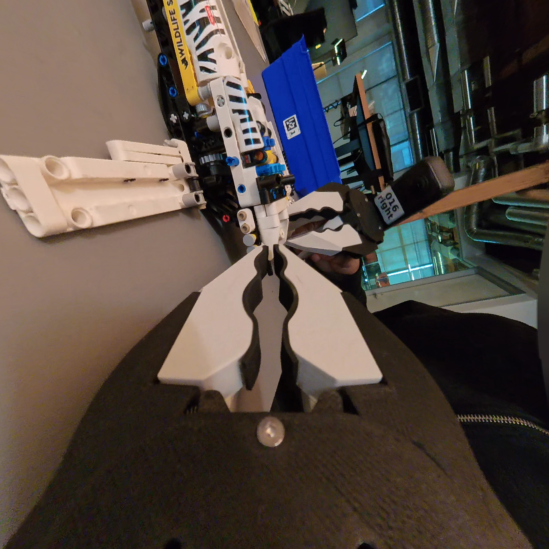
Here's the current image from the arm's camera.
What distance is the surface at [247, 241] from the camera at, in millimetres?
152 mm.
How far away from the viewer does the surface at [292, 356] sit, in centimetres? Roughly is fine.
7 cm.
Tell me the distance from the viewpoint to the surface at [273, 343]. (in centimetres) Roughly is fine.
22 cm.
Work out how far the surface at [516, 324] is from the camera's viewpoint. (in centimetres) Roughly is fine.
28 cm.
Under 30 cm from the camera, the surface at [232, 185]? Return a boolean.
True
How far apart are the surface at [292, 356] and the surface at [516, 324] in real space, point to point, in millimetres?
364 mm.
